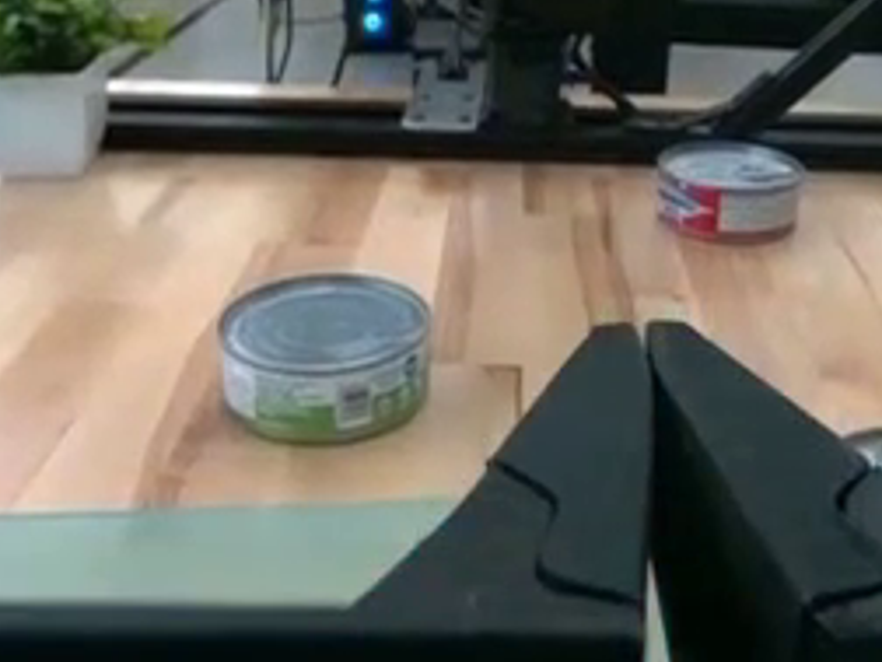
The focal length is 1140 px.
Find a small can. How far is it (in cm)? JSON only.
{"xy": [729, 187], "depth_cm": 63.5}
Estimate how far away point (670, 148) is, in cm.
69.5
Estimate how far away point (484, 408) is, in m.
0.464
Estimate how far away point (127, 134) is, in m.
0.760
